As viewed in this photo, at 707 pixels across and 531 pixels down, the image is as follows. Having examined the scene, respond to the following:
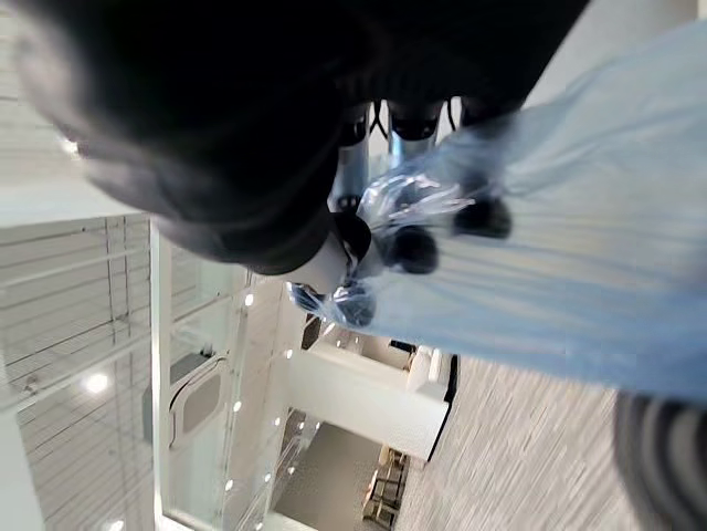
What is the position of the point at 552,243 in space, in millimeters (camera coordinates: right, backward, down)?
(57, -91, -10)

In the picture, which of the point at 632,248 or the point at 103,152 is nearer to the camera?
the point at 103,152

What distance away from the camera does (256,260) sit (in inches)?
2.43

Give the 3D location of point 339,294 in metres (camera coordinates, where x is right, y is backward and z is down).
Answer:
(0.001, -0.100, 0.004)

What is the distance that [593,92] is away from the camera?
9.5 centimetres

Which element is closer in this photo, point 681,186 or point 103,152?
point 103,152

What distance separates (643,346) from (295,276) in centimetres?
8.6

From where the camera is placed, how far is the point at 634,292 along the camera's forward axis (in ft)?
0.277

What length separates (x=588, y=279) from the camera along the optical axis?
0.090 meters

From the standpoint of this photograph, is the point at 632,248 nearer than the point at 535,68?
No

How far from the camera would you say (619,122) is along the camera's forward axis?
3.61 inches

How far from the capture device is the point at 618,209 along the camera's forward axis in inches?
3.52

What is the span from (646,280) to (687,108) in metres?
0.047

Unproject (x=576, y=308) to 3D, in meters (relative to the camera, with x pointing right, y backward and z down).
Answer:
(0.063, -0.091, 0.007)

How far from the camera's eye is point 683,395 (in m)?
0.112

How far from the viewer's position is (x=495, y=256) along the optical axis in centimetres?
9.1

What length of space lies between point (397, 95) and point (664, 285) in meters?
0.079

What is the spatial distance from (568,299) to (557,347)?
1.4 centimetres

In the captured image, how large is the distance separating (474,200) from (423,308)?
32 mm

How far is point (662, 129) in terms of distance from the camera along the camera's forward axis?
89 mm

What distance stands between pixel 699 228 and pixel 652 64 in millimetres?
47
